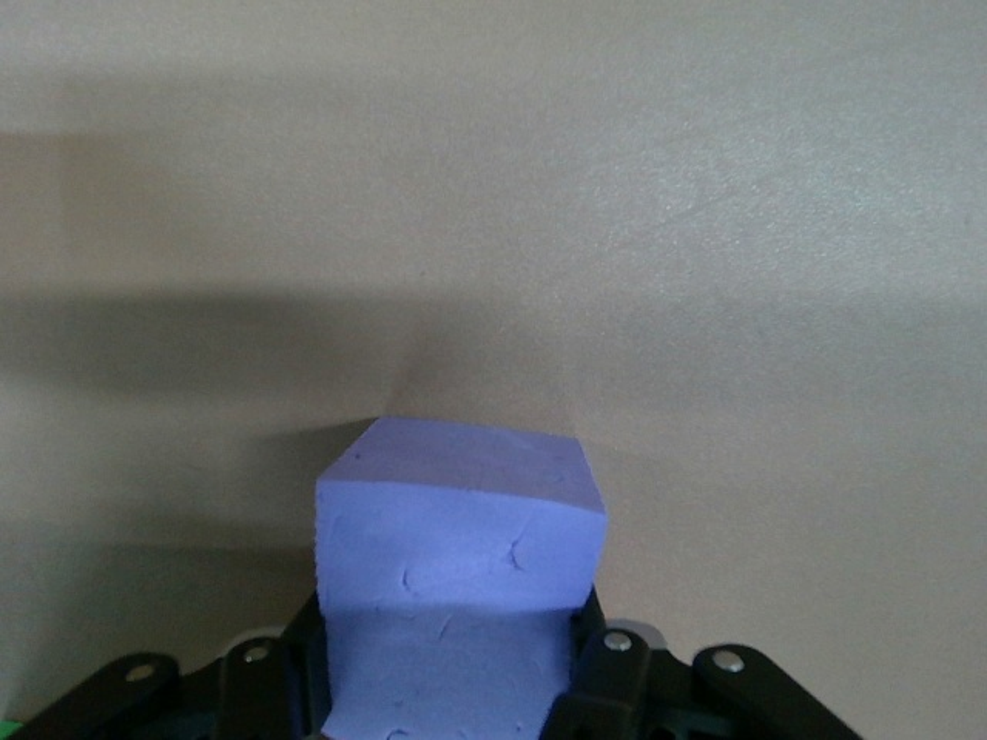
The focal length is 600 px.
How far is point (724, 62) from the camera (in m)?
0.16
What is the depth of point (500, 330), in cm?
17.3
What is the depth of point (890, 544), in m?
0.18
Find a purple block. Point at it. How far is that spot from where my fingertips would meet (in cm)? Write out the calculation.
Where the fingertips would meet: at (457, 589), depth ≈ 16.4 cm
Purple block: at (460, 531), depth ≈ 11.8 cm
Ahead = object depth - fingertip depth = 11.8 - 16.4 = -4.6 cm
Right of the fingertips ≈ 0.4 cm
Down from the fingertips ≈ -2.8 cm
Total distance = sqrt(ahead^2 + right^2 + down^2) = sqrt((-4.6)^2 + 0.4^2 + (-2.8)^2) = 5.4 cm
